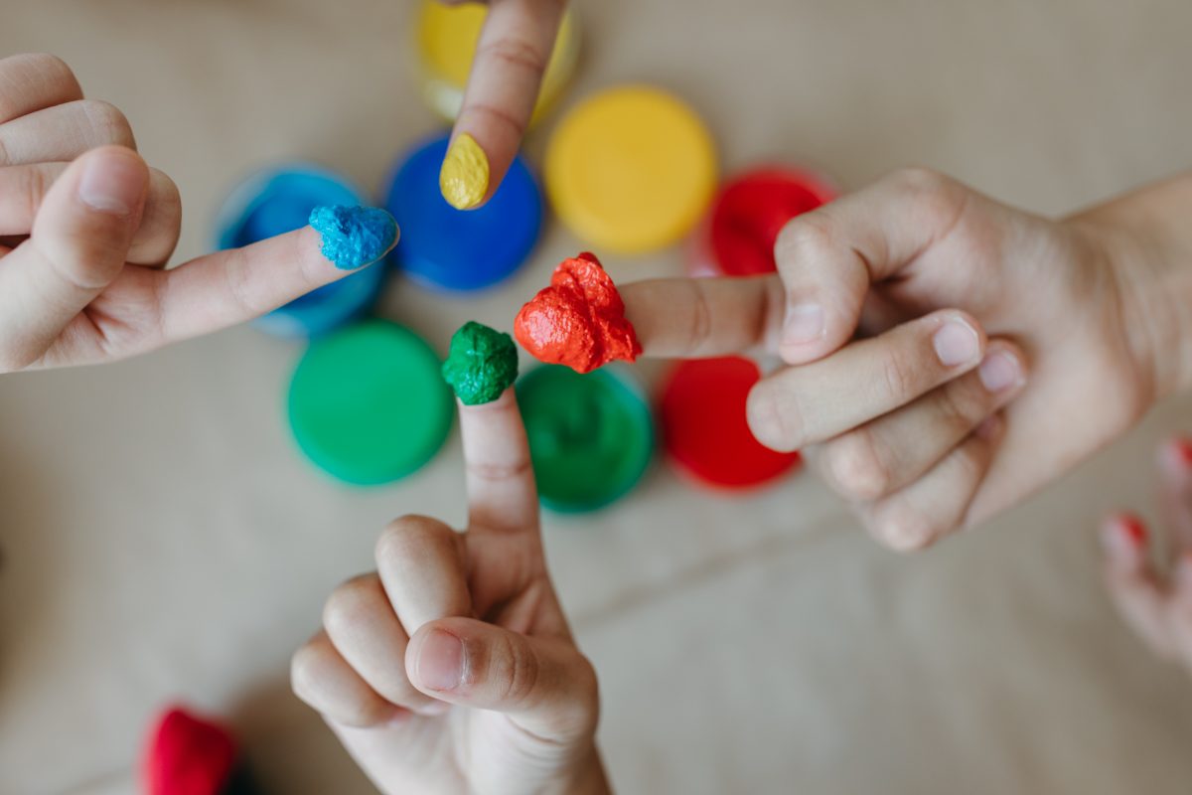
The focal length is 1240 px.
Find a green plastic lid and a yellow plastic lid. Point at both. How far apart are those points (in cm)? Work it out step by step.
Green plastic lid: at (370, 402), depth ~ 37.1 cm
Yellow plastic lid: at (631, 169), depth ~ 39.2 cm
Offset across the image ~ 10.8 cm
Depth offset = 39.2 - 37.1 = 2.1 cm
Straight-line distance = sqrt(offset across the image**2 + depth offset**2) = sqrt(10.8**2 + 2.1**2) = 11.0 cm
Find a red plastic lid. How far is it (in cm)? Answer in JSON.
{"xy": [716, 424], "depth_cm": 38.6}
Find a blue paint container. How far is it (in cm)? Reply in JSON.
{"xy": [287, 215], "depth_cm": 37.0}
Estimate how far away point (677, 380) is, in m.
0.39
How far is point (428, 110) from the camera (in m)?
0.40
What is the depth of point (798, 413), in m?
0.28
